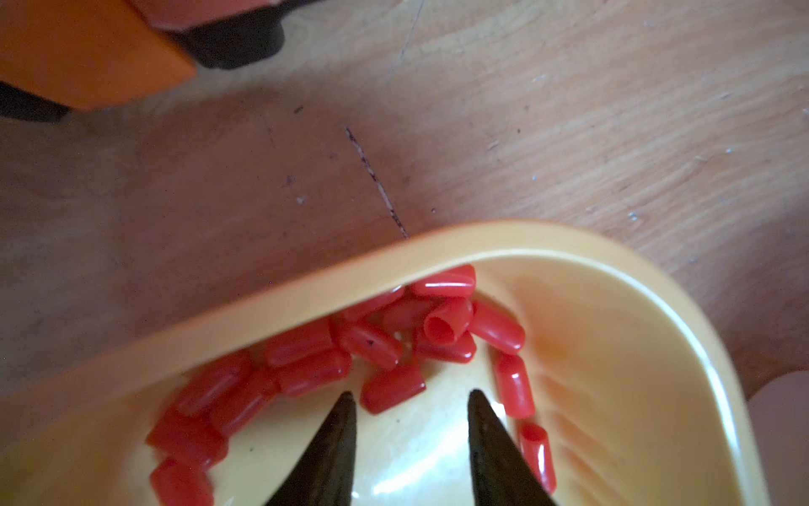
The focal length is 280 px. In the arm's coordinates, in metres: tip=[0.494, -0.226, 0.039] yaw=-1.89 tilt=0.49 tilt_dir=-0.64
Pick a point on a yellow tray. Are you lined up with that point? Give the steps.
Yellow tray: at (633, 405)
Spot straight below the gripper: (407, 396)
Error right in the picture ≈ 0.056 m
Error up in the picture ≈ 0.010 m (as if seen from straight overhead; perspective puts the point's pixel below the landing spot)
Picture right, in the arm's axes = (cos(yaw), sin(yaw)) = (cos(-1.89), sin(-1.89)) = (-0.314, -0.949)
Picture up, in the arm's axes = (-sin(yaw), cos(yaw)) = (0.949, -0.314)
Move = error right × picture right + error up × picture up = 0.056 × (-0.314, -0.949) + 0.010 × (0.949, -0.314) = (-0.008, -0.056) m
Target = tip + move = (0.494, -0.226) + (-0.008, -0.056) = (0.486, -0.282) m
Length of the move = √((-0.008)² + (-0.056)²) = 0.057 m
Lined up (within 0.02 m)? 0.057 ≥ 0.02, so no
